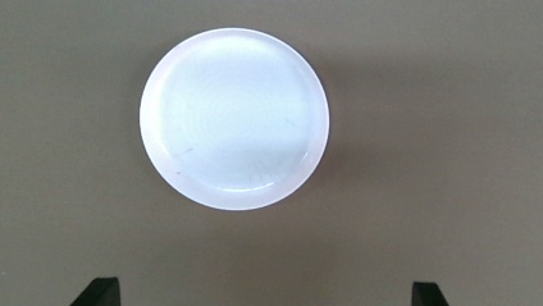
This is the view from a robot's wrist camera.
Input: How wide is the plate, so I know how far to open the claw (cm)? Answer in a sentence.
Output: The span of the plate from edge to edge is 18.5 centimetres.
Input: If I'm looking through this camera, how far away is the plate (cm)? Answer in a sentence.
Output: From the viewpoint of this photo, the plate is 50.0 centimetres away.
